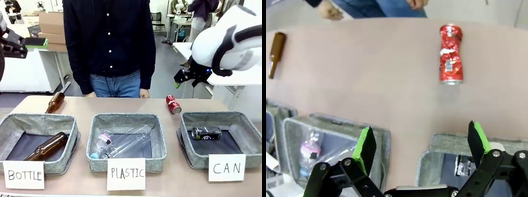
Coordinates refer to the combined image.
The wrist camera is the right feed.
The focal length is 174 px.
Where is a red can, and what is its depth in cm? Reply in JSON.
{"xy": [451, 59], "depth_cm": 34.9}
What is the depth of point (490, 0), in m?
1.201
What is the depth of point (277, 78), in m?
0.551
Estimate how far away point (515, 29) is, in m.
0.363
